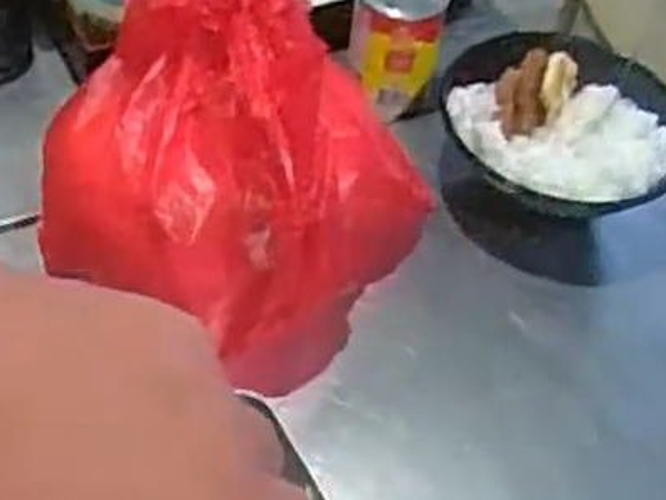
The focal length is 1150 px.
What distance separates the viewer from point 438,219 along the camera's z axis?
902 millimetres

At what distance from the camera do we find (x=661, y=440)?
79.6 centimetres

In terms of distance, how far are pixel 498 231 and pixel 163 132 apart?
316 millimetres

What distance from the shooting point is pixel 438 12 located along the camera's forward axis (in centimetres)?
93.1

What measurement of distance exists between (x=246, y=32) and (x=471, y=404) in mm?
300

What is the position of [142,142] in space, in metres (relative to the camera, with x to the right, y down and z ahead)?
(-0.117, -0.066, 0.718)

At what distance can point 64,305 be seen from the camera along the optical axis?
1.077 feet

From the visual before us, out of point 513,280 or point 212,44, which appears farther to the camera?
point 513,280

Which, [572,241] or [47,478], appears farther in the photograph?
[572,241]

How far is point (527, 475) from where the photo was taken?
2.517 ft

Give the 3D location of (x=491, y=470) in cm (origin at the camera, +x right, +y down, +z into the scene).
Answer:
(10.8, 14.9, 76.7)

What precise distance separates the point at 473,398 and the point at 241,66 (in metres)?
0.28

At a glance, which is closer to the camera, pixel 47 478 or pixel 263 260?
pixel 47 478

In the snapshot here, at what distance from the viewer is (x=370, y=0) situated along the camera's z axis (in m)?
0.93

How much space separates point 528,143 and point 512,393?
18.5 centimetres

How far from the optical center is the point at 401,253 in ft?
2.83

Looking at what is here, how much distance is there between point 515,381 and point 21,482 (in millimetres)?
566

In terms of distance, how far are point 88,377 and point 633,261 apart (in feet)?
2.08

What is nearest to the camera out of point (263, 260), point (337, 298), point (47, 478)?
point (47, 478)

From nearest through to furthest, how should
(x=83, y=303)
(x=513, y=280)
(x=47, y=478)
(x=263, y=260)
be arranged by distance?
(x=47, y=478)
(x=83, y=303)
(x=263, y=260)
(x=513, y=280)

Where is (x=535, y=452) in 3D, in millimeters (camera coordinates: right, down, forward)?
(140, 139, 783)

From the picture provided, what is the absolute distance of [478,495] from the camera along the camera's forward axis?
0.75 metres

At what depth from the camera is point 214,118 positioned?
71.7cm
